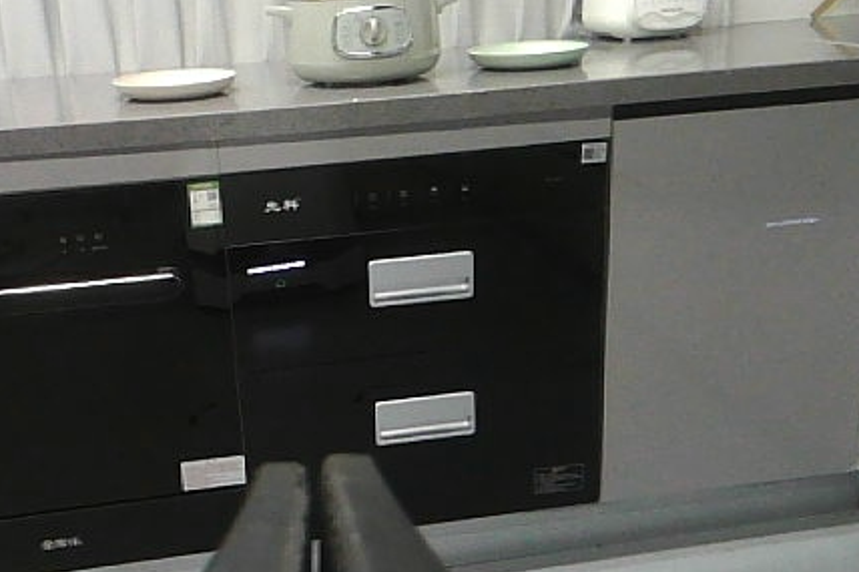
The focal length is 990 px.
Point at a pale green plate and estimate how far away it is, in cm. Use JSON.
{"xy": [530, 53], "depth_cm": 156.5}
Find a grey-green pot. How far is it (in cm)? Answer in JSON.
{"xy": [366, 41], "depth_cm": 146.7}
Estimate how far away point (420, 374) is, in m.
1.548
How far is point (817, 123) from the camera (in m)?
1.506
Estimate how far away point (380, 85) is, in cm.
151.3
